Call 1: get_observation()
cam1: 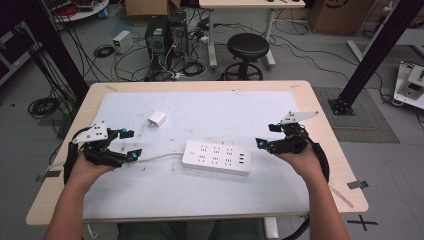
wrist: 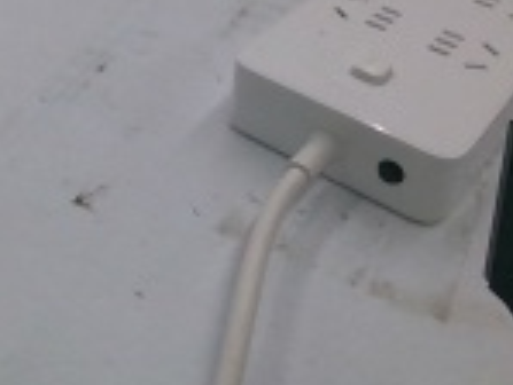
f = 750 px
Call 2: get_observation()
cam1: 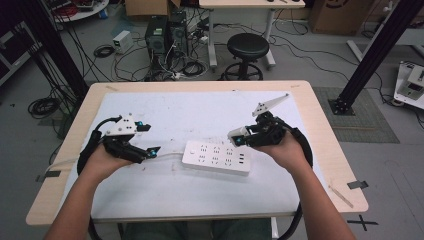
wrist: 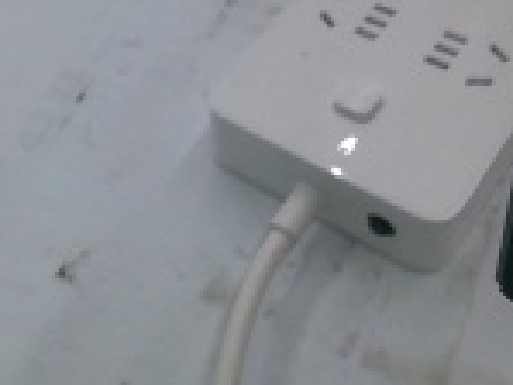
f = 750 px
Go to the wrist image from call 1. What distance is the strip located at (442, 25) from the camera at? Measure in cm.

29.5

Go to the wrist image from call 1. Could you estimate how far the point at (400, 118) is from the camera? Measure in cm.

24.5

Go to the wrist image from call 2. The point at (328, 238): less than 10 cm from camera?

No

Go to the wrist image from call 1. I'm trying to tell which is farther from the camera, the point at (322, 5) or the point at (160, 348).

point at (322, 5)

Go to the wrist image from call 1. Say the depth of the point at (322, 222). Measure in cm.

24.9

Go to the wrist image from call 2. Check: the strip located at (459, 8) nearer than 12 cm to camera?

No

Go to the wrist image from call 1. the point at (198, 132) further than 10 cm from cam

Yes

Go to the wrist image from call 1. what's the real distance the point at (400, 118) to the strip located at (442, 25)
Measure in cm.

6.9

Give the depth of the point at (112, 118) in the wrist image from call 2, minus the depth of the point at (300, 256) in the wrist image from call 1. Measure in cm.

4.4

